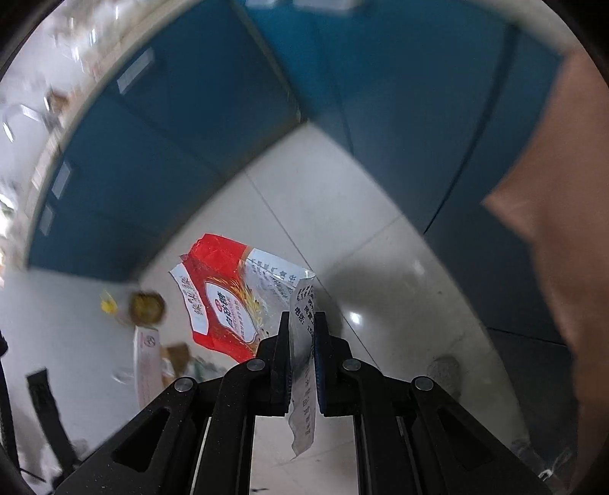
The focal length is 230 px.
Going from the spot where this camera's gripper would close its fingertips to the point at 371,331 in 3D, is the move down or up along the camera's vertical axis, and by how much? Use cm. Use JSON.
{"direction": "down", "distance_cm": 19.6}

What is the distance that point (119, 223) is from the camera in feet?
2.39

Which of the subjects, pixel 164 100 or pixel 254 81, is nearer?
pixel 164 100

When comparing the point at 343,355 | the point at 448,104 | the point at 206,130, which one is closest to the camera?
the point at 343,355

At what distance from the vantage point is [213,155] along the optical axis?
78.7 centimetres

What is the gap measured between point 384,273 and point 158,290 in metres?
1.06

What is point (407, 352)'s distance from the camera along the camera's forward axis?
0.64 m

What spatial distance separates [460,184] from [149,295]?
1.23 meters

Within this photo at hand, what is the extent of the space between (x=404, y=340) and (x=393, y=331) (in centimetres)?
4.6

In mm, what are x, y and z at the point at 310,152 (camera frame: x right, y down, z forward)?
(31, -418, 875)

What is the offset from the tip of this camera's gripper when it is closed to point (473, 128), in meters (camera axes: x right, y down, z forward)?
(0.192, -0.183, 0.054)

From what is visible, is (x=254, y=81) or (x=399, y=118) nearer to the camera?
(x=399, y=118)

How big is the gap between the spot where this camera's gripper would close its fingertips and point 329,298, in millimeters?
640

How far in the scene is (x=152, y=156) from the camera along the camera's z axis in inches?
24.19

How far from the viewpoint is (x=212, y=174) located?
867 millimetres

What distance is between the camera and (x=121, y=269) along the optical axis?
0.93 metres

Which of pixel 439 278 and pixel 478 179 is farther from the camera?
pixel 439 278

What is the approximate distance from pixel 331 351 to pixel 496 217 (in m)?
0.32

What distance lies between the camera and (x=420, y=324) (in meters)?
0.65

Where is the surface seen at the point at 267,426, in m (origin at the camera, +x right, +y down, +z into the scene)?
(-0.136, 0.652, 0.734)

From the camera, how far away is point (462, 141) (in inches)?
8.63

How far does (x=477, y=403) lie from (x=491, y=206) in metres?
0.71

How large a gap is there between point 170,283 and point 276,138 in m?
0.83

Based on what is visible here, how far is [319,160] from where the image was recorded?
2.804 ft

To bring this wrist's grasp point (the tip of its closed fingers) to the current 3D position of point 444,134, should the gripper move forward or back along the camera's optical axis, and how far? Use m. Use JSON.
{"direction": "forward", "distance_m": 0.115}

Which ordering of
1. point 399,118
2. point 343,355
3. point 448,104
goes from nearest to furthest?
1. point 343,355
2. point 448,104
3. point 399,118

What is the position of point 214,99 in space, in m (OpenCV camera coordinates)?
(-0.281, -0.501, 0.583)
